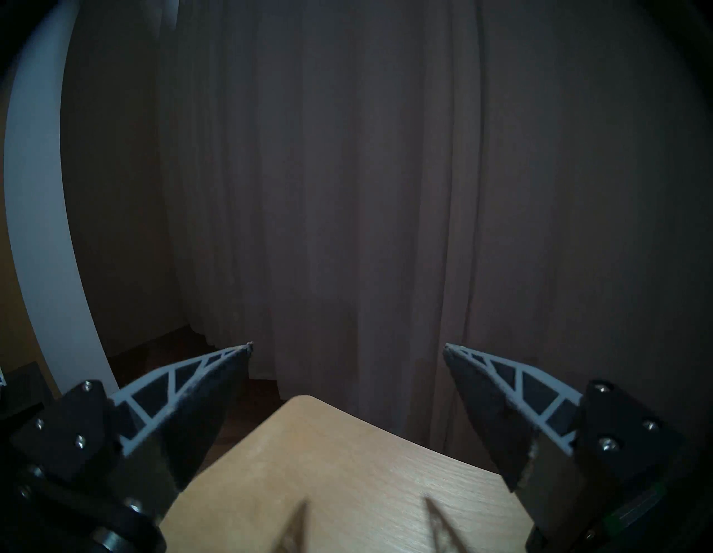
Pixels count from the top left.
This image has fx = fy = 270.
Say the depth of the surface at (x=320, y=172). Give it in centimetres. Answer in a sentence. The range from the camera to the surface at (x=320, y=172) is 83.8 cm.
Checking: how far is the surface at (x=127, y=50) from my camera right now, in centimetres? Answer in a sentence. The z-distance from the camera to the surface at (x=127, y=50) is 116.2 cm.
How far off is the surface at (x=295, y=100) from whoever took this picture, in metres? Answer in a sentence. Relative to the camera, the surface at (x=295, y=100) sits at a depth of 0.847 m.
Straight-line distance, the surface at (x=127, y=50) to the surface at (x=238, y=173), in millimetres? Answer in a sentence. The direct distance between the surface at (x=127, y=50) and the surface at (x=238, y=173) works out to 1285 mm.
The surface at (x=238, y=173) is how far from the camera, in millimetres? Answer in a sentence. The z-distance from the camera to the surface at (x=238, y=173) is 1049 mm.
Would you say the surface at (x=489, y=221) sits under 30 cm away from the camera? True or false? false
